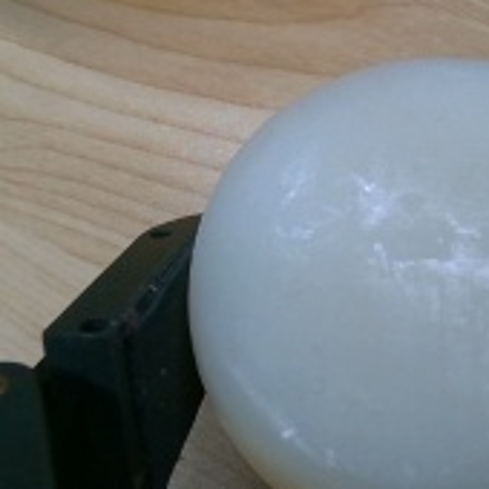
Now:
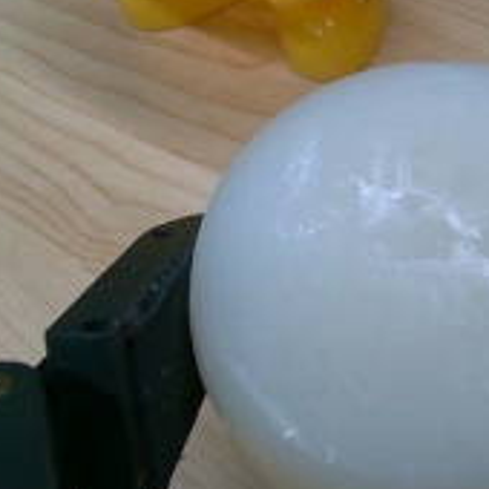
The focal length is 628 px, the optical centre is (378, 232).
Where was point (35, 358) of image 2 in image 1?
out of view
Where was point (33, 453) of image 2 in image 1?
on the gripper
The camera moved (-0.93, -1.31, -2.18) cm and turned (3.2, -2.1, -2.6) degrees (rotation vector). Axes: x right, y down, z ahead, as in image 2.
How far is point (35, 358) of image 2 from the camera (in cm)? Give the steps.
Match in image 1: out of view, so can't triangulate
Depth by eye ≈ 14.1 cm
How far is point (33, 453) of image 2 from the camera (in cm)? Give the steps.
Match in image 1: it moves with the camera, so can't triangulate
Depth by eye ≈ 5.6 cm
